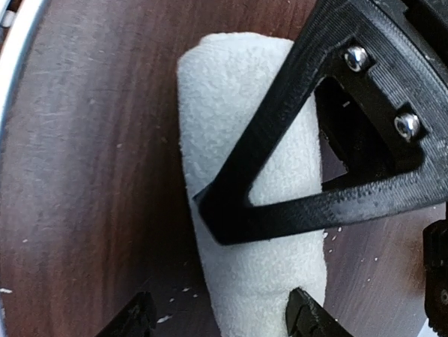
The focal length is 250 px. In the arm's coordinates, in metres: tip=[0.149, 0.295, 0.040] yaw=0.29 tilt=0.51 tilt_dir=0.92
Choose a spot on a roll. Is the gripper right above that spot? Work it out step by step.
Roll: pixel (263, 272)
Spot straight below the gripper: (222, 305)
Gap right in the picture ≈ 0.012 m
Gap up in the picture ≈ 0.018 m
Picture right, in the arm's axes = (cos(yaw), sin(yaw)) = (cos(0.29), sin(0.29)) = (0.958, 0.286)
Picture up, in the arm's axes = (-sin(yaw), cos(yaw)) = (-0.286, 0.958)
Move = gap right × picture right + gap up × picture up = 0.012 × (0.958, 0.286) + 0.018 × (-0.286, 0.958) = (0.006, 0.021) m
Goal = tip + move = (0.149, 0.295) + (0.006, 0.021) = (0.155, 0.316) m
Length of the move = √(0.006² + 0.021²) = 0.022 m
Lined up (within 0.02 m)? 0.022 ≥ 0.02, so no
